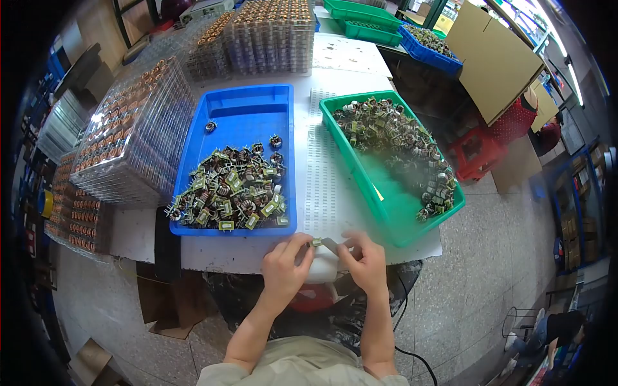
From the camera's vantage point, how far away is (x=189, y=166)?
14.37 inches

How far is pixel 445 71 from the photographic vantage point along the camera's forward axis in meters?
0.740

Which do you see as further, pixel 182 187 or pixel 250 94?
pixel 250 94

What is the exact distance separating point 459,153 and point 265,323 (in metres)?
1.849

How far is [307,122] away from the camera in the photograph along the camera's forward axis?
1.561 ft

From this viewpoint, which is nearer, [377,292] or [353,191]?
[377,292]

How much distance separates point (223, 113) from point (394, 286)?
705mm

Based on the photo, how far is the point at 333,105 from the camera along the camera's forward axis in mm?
450

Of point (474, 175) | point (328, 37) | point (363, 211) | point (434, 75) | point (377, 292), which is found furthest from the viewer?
point (474, 175)

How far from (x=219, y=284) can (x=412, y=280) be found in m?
0.565

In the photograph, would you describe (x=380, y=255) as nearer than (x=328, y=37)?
Yes

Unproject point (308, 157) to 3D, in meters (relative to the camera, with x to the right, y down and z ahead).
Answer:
(-0.015, -0.092, 0.444)

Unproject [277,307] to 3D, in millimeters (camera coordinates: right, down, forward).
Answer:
(-68, 196, 312)

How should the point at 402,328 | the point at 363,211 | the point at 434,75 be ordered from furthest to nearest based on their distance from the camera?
1. the point at 434,75
2. the point at 402,328
3. the point at 363,211

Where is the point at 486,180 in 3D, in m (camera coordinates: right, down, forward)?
(1.769, -0.188, 1.479)

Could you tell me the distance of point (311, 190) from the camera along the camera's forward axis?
417mm

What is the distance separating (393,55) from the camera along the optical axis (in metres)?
1.027

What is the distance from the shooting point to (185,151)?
0.348 meters

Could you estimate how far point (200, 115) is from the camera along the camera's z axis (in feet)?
1.298

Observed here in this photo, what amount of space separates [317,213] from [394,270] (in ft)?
1.072

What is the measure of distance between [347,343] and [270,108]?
0.659 m

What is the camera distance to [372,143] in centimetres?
45.6

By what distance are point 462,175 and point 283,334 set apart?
1.813 m
